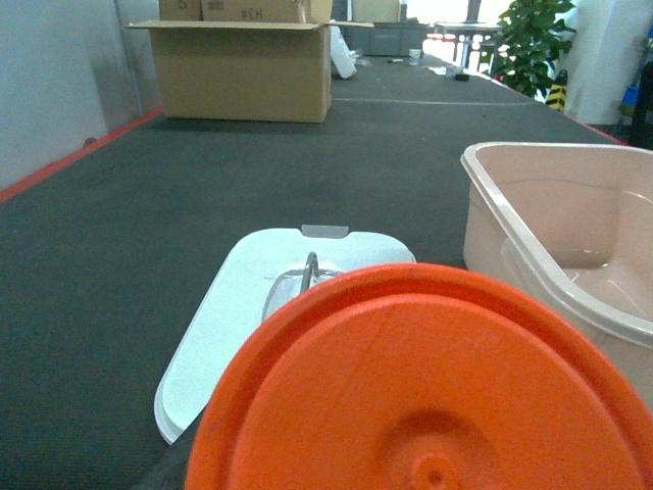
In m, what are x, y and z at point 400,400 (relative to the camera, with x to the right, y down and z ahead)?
(0.012, 0.026, 0.072)

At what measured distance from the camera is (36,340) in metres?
0.404

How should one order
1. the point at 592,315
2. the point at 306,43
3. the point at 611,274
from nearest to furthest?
1. the point at 592,315
2. the point at 611,274
3. the point at 306,43

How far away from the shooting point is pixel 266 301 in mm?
446

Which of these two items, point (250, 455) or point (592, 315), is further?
point (592, 315)

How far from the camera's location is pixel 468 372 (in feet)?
0.235

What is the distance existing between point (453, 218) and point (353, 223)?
0.526 feet

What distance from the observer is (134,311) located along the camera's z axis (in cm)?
44.4

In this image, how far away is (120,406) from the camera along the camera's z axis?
0.340m

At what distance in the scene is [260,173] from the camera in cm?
81.3

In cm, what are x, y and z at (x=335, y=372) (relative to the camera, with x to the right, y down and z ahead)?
(0.0, 2.1, 7.2)

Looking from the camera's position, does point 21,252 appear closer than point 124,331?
No

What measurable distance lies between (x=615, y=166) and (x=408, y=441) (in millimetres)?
524

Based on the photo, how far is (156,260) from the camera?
53.4 cm

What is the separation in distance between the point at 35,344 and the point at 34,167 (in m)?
0.581

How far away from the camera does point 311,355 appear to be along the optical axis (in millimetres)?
72
